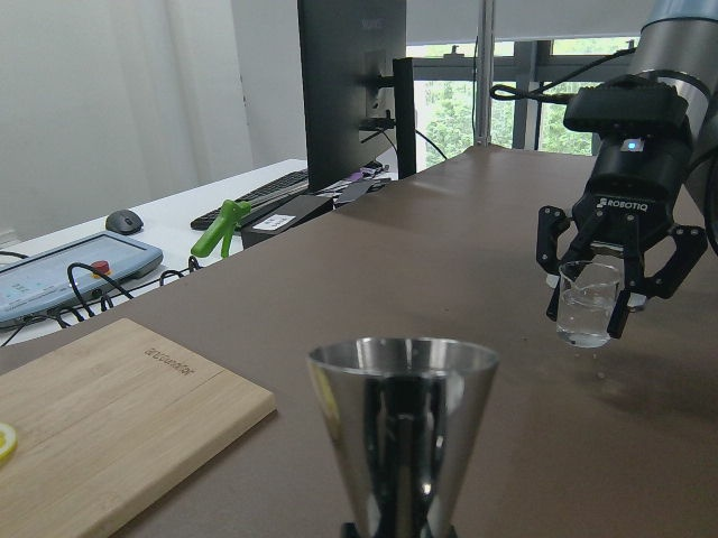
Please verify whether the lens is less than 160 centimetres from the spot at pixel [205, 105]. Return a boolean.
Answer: False
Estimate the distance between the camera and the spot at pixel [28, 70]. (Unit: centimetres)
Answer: 222.2 centimetres
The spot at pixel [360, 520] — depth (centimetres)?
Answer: 12.4 centimetres
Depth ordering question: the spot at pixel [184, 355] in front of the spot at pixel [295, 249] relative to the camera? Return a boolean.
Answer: True
